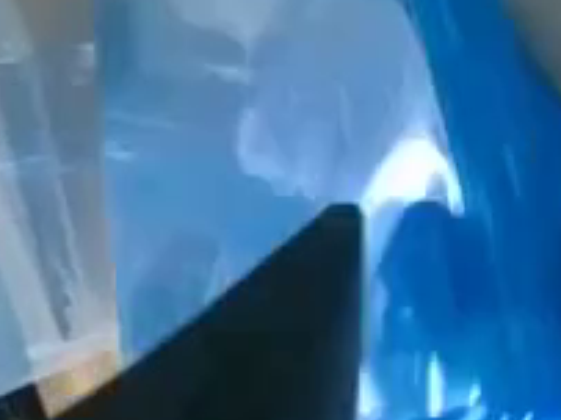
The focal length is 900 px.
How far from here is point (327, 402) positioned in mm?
77

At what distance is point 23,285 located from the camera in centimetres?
25.4

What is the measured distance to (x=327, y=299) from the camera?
0.078m

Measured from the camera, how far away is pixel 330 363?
77 mm

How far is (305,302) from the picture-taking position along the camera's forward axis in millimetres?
77

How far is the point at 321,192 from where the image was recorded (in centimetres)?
14.4

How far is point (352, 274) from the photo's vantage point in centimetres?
8.6
